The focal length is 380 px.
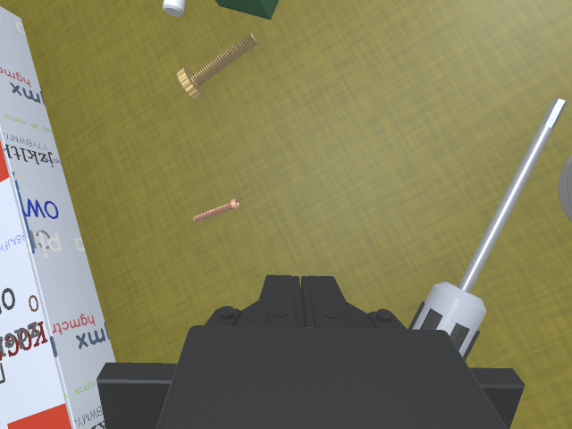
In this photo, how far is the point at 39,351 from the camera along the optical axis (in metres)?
0.16

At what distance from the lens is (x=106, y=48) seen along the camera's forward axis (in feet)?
0.64

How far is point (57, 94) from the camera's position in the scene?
0.20m

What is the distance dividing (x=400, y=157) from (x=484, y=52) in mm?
49

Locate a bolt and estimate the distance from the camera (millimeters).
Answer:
(217,210), 167 millimeters

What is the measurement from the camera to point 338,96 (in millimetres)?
159

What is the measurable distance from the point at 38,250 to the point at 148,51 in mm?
106

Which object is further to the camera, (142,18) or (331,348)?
(142,18)

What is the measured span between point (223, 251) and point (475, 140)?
110mm

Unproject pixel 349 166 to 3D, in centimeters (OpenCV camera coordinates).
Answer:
(2.5, -1.9, 15.6)

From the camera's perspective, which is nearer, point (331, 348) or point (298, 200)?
point (331, 348)

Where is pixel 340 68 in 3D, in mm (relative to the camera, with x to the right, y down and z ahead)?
(22, -61, 160)

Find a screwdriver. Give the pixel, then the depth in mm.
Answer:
(458,301), 123 mm

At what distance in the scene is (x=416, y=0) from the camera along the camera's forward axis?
0.502 feet

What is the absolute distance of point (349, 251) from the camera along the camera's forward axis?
0.15 m

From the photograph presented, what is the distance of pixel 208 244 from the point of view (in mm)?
171

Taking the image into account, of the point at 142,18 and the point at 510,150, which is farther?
the point at 142,18

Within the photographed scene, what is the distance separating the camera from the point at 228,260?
0.551 ft
